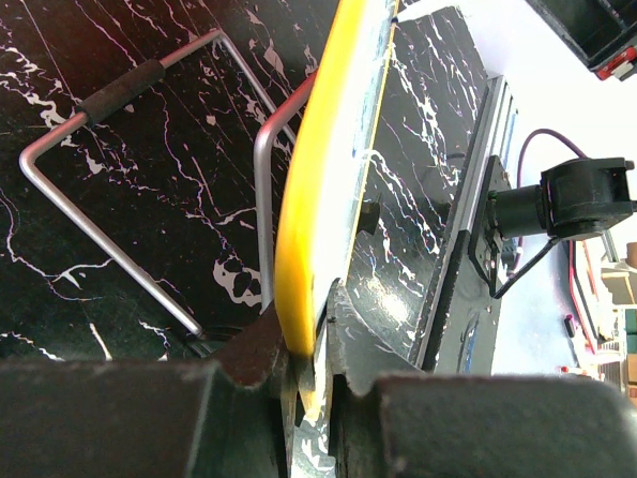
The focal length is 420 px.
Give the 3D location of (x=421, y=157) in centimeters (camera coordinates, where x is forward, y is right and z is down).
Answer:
(44.3, 10.9, -8.7)

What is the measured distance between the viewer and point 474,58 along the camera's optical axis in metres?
0.628

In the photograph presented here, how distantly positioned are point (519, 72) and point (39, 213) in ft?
2.510

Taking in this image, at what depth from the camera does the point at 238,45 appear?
26.8 centimetres

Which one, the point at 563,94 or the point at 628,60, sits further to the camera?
the point at 563,94

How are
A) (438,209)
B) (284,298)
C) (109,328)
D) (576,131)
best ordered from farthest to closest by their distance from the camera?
(576,131)
(438,209)
(109,328)
(284,298)

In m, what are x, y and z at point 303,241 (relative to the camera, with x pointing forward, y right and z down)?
(0.073, -0.003, 0.000)

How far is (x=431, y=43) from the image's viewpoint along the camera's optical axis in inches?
20.07

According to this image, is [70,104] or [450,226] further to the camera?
[450,226]

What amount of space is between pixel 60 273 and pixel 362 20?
0.527 feet

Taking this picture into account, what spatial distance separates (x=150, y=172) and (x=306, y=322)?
0.512ft

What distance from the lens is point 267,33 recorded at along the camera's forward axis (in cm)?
29.0

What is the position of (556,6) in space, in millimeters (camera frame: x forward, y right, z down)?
(236, 135, -131)

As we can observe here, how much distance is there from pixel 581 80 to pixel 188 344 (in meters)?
0.772

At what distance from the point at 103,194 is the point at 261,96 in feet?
0.424

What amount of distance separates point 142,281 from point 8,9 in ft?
0.422

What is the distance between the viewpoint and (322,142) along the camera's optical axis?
7.1cm

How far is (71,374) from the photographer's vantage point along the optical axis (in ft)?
0.108

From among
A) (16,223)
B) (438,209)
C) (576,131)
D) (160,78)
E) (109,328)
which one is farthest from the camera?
(576,131)

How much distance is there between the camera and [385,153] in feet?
1.273

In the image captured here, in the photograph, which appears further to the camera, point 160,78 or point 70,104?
point 160,78

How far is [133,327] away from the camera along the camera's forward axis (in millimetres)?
193

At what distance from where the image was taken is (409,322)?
1.238 ft
